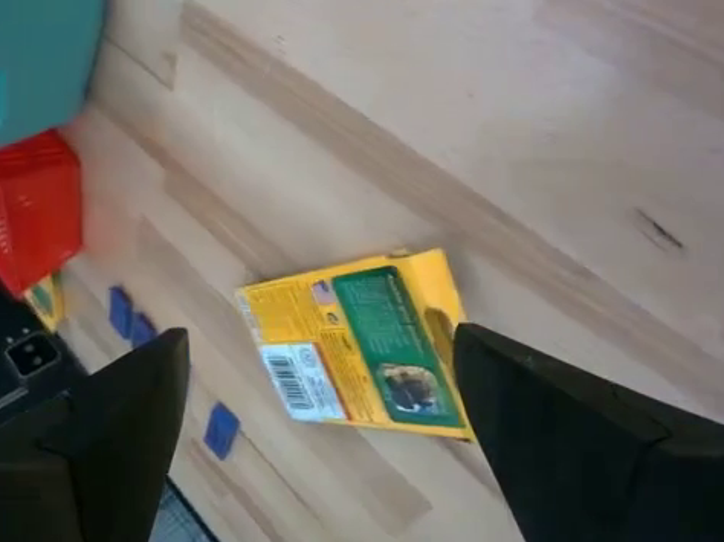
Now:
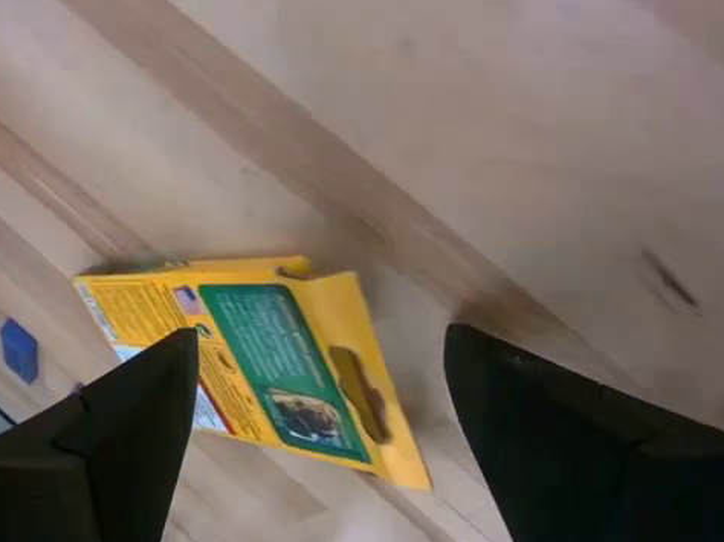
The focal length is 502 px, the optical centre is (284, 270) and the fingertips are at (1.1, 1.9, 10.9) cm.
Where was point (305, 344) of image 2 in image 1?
[408, 314]
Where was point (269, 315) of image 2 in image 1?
[382, 294]
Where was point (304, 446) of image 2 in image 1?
[408, 420]
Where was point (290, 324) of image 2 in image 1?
[397, 299]
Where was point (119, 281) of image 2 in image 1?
[271, 286]
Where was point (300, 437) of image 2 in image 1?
[404, 410]
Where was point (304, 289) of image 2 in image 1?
[406, 265]
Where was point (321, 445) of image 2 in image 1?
[422, 415]
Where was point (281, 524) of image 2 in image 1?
[390, 535]
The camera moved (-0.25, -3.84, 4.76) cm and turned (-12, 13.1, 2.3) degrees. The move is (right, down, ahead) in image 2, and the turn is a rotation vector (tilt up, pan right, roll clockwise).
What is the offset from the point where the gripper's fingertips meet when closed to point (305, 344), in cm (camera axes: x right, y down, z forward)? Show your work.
In image 1: (408, 314)
Lens distortion: small
With the camera's turn undone = (408, 314) rotated by (12, -13.1, -2.3) degrees = (290, 206)
Shift in y = 206 - 344 = -138 px
Pixels from centre = 206 - 270 = -64 px
Depth = (focal length × move down - pixels from centre × move ahead) / shift = (502 × (-3.84) - (-64) × 4.76) / (-138) = (-1927.68 - (-304.64)) / (-138) = -1623.04 / (-138) = 11.8 cm
Right of the camera = (x - centre x) × depth / focal length = (305 - 284) × 11.8 / 502 = 0.5 cm
Down from the camera = (y - centre y) × depth / focal length = (344 - 270) × 11.8 / 502 = 1.7 cm
From the fingertips = (right, down, depth) - fingertips = (0.5, 1.7, 11.8) - (1.1, 1.9, 10.9) = (-0.6, -0.2, 0.9) cm
Between the fingers? maybe
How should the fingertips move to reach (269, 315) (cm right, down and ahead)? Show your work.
In image 1: (382, 294)
Lens distortion: small
With the camera's turn undone = (382, 294) rotated by (12, -13.1, -2.3) degrees = (265, 187)
Shift in y = 187 - 315 = -128 px
Pixels from centre = 187 - 270 = -83 px
Depth = (focal length × move down - pixels from centre × move ahead) / shift = (502 × (-3.84) - (-83) × 4.76) / (-128) = (-1927.68 - (-395.08)) / (-128) = -1532.6 / (-128) = 12.0 cm
Right of the camera = (x - centre x) × depth / focal length = (269 - 284) × 12.0 / 502 = -0.4 cm
Down from the camera = (y - centre y) × depth / focal length = (315 - 270) × 12.0 / 502 = 1.1 cm
From the fingertips = (right, down, depth) - fingertips = (-0.4, 1.1, 12.0) - (1.1, 1.9, 10.9) = (-1.5, -0.8, 1.1) cm
Between the fingers? maybe
